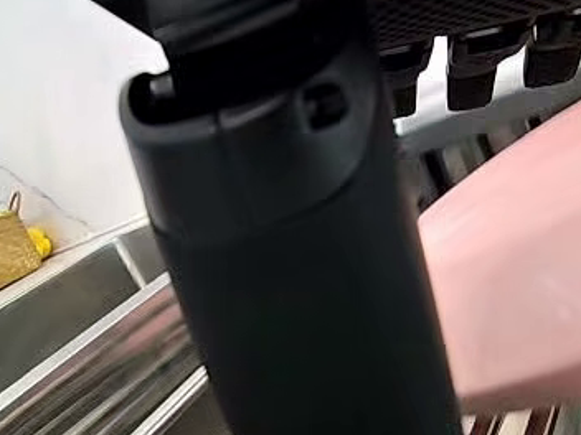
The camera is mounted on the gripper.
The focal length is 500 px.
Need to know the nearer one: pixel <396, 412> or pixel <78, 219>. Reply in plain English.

In this photo, of pixel <396, 412> and pixel <78, 219>, the one closer to the camera is pixel <396, 412>.

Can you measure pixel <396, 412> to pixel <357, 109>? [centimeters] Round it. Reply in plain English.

The direct distance between pixel <396, 412> and pixel <357, 109> works out to 3 centimetres.

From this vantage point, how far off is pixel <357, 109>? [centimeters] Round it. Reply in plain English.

Pixel <357, 109> sits 5 centimetres from the camera.

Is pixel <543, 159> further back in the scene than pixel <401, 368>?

Yes

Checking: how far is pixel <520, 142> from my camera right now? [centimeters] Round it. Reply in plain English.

From the viewpoint of this photo, pixel <520, 142> is 27 centimetres away.

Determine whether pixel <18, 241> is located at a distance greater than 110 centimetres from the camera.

No

